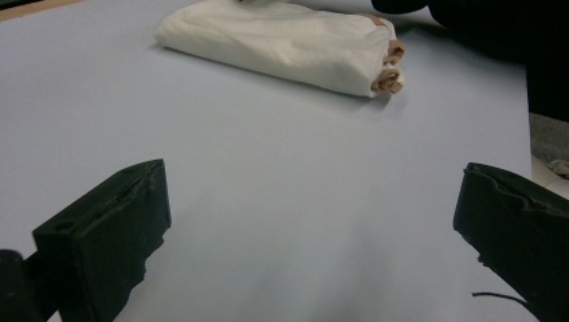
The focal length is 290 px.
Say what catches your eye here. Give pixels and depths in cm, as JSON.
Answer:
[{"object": "cloth", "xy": [282, 43], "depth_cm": 24.6}]

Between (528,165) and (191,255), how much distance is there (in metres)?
0.228

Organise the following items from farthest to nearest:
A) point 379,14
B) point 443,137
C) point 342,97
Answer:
point 379,14
point 342,97
point 443,137

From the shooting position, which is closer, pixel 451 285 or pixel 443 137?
pixel 451 285

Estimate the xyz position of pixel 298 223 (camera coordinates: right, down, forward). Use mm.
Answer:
(7, 33, 156)

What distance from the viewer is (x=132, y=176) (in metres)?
0.078

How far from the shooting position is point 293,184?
0.174m

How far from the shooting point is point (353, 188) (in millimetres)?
175

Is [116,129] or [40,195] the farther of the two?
[116,129]

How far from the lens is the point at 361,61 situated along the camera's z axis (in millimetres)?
219

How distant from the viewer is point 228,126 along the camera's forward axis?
0.678 feet

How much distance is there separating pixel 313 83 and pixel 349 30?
57mm

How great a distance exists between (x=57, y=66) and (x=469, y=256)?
0.334 m

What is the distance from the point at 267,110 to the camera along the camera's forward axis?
223mm

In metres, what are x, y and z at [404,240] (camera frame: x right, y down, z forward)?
(0.063, 0.042, 0.153)

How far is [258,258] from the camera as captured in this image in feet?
0.460

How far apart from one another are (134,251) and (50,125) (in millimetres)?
180

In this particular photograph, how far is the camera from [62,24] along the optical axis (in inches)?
12.04
